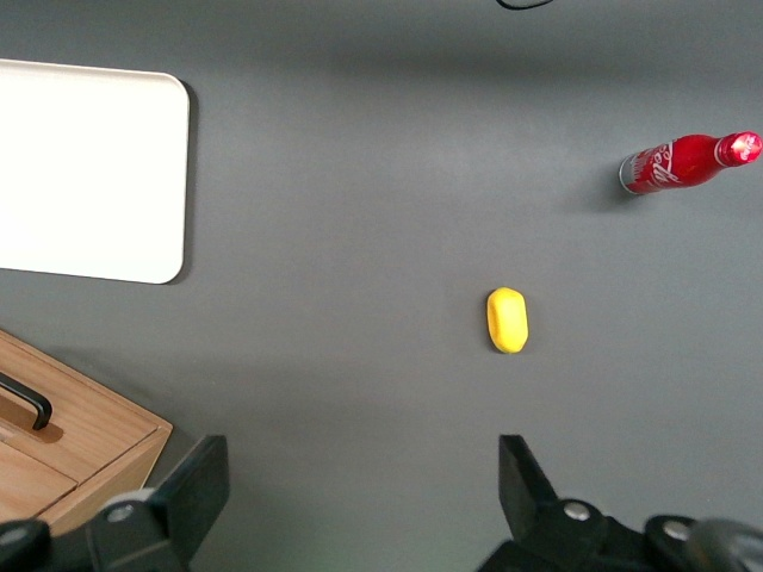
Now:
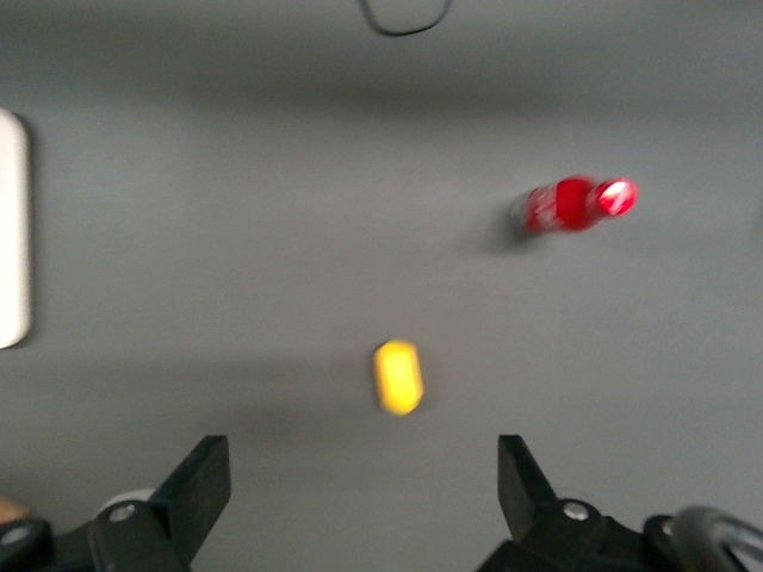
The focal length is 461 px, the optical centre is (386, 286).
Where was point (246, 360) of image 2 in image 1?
[369, 302]
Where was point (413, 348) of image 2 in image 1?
[521, 295]
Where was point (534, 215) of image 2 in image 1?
[647, 171]
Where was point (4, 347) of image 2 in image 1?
[163, 283]
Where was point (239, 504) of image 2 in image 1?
[356, 431]
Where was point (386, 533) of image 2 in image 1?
[487, 464]
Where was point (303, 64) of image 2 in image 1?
[432, 35]
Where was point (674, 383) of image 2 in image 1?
out of view
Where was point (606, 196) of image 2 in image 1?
[734, 146]
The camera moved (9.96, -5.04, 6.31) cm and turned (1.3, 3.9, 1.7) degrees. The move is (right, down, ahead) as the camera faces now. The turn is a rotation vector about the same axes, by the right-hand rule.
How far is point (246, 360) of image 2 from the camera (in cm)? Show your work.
Match in image 1: (369, 302)
Lens distortion: small
With the camera's turn undone = (369, 302) rotated by (-1.3, -3.9, -1.7) degrees = (338, 314)
Parallax in x = 338 - 246 = 92 px
Pixels from centre = 338 - 386 = -48 px
Depth = (focal length × move right - pixels from centre × move ahead) / parallax = (461 × 9.96 - (-48) × 6.31) / 92 = (4591.56 - (-302.88)) / 92 = 4894.44 / 92 = 53.2 cm
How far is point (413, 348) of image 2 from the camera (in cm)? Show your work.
Match in image 1: (521, 295)
Lens distortion: small
With the camera's turn undone = (521, 295) rotated by (-1.3, -3.9, -1.7) degrees = (488, 302)
Parallax in x = 488 - 413 = 75 px
Pixels from centre = 488 - 386 = 102 px
Depth = (focal length × move right - pixels from centre × move ahead) / parallax = (461 × 9.96 - 102 × 6.31) / 75 = (4591.56 - 643.62) / 75 = 3947.94 / 75 = 52.6 cm
